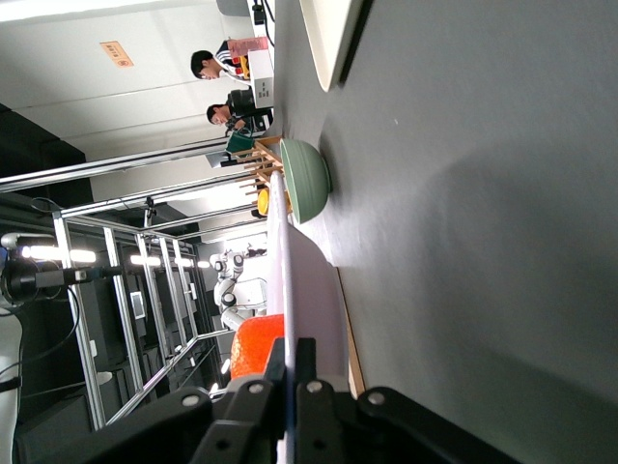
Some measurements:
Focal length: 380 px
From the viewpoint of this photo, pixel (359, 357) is 61.7 cm away.
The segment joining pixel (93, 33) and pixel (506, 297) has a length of 400.8 cm.
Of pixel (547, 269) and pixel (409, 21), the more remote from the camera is pixel (409, 21).
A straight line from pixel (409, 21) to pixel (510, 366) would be 19.7 cm long.
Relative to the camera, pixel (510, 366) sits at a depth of 18.6 cm.
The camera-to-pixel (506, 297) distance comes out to 17.9 cm.
